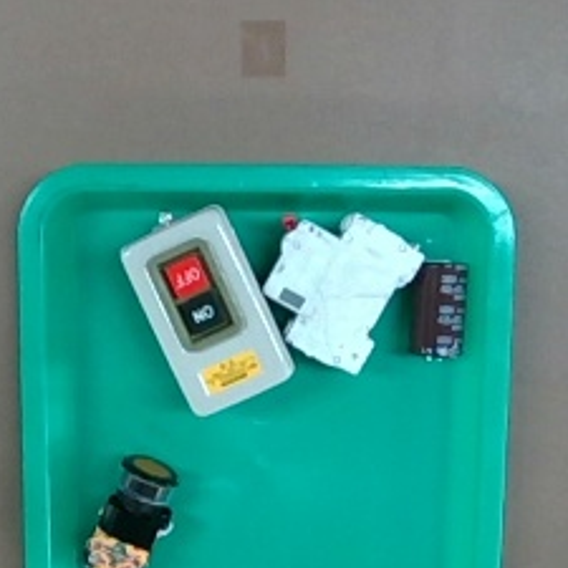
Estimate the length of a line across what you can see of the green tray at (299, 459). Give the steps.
Actual size ≈ 26.2 cm
Edge pixels: (24, 457), (503, 462)
Size in pixels = √((503 - 24)² + (462 - 457)²) = 479 px
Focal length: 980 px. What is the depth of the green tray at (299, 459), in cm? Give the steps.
Distance from the camera = focal length · actual size / size in pixels = 980 · 26.2 / 479 = 53.6 cm
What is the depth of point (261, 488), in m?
0.563
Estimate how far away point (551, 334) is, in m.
0.551
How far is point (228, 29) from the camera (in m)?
0.527
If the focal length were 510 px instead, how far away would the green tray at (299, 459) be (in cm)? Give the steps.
Distance from the camera = focal length · actual size / size in pixels = 510 · 26.2 / 479 = 27.9 cm
